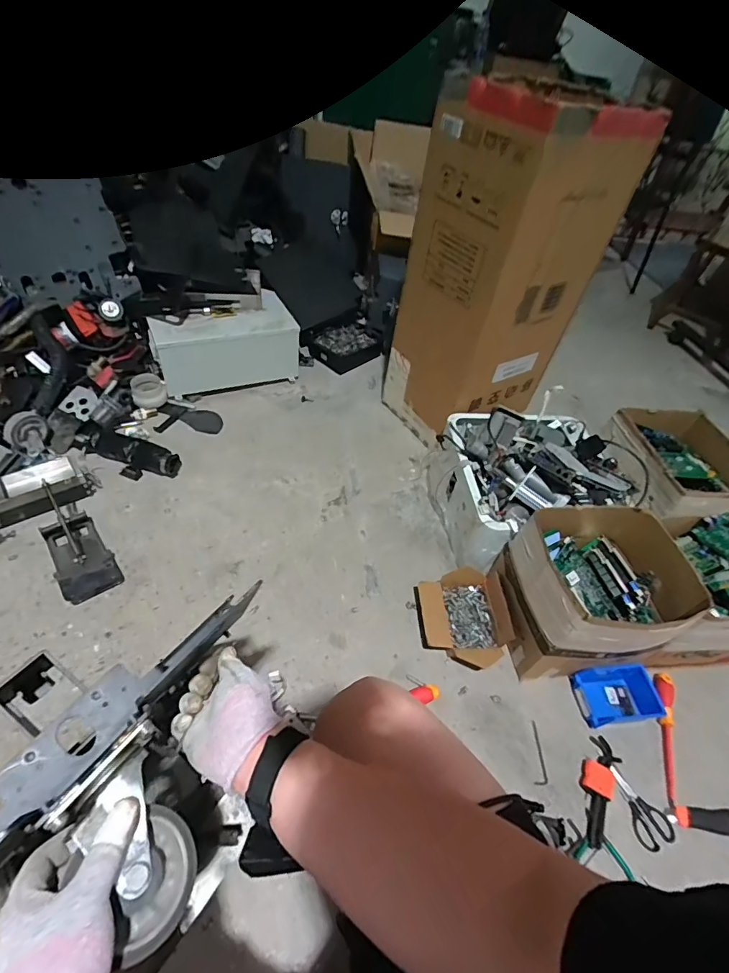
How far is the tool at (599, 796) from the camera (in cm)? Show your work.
Edges: (604, 764), (590, 847)
Actual span across the line of sight ≈ 15.3 cm
Span in pixels = √((604 - 590)² + (847 - 764)²) = 84 px
Focal length ≈ 450 px
Depth = focal length × actual span / span in pixels = 450 × 15.3 / 84 = 82.0 cm
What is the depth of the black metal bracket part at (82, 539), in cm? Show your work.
Edges: (44, 484), (98, 595)
Actual span across the line of sight ≈ 26.7 cm
Span in pixels = √((98 - 44)² + (595 - 484)²) = 123 px
Depth = focal length × actual span / span in pixels = 450 × 26.7 / 123 = 97.7 cm
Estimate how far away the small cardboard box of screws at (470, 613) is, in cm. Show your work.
Edges: (470, 567), (471, 669)
Actual span across the line of sight ≈ 21.9 cm
Span in pixels = √((471 - 470)² + (669 - 567)²) = 102 px
Depth = focal length × actual span / span in pixels = 450 × 21.9 / 102 = 96.6 cm
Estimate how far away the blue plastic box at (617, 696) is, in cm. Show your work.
Edges: (576, 702), (657, 690)
Actual span across the line of sight ≈ 16.7 cm
Span in pixels = √((657 - 576)² + (702 - 690)²) = 82 px
Depth = focal length × actual span / span in pixels = 450 × 16.7 / 82 = 91.6 cm
